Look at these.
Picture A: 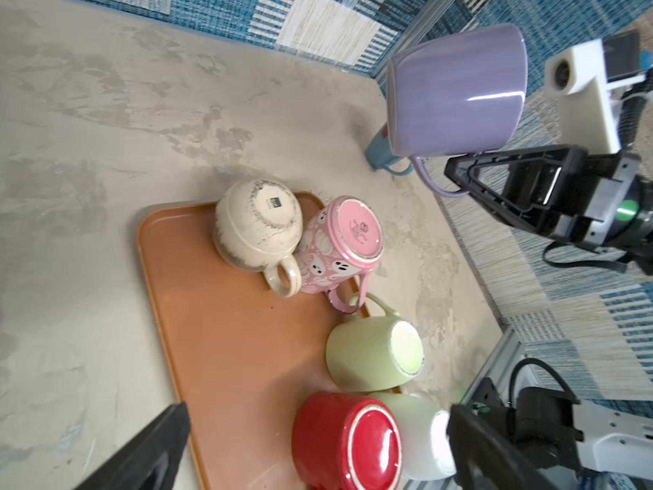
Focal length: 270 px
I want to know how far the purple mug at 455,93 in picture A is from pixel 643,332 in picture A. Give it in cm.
around 67.0 cm

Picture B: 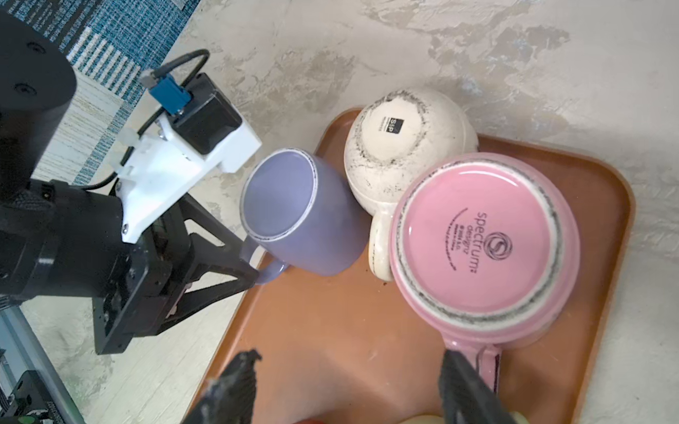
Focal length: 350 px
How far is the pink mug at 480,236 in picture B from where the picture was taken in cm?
around 16.4 cm

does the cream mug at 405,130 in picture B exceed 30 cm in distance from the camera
no

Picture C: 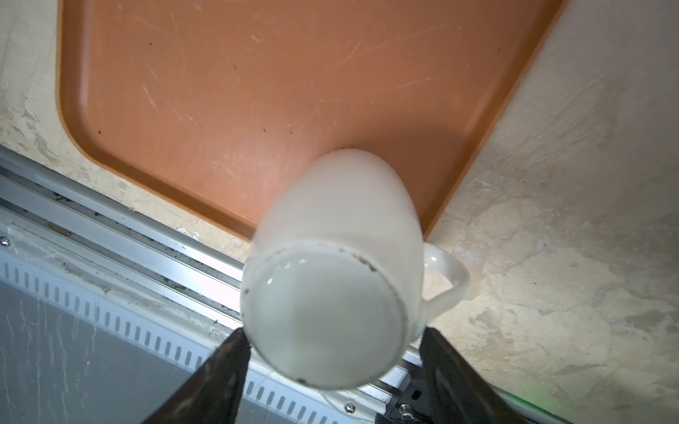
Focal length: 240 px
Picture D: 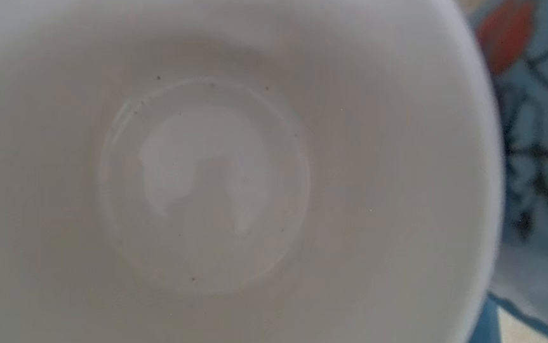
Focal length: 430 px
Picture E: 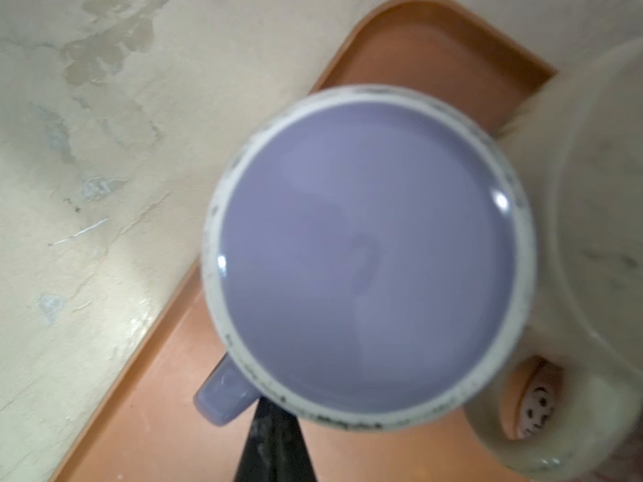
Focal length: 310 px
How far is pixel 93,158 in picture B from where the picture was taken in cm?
around 65.9 cm

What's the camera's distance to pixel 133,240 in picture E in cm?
around 15.6 cm

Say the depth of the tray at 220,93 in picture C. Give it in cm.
around 15.9 cm

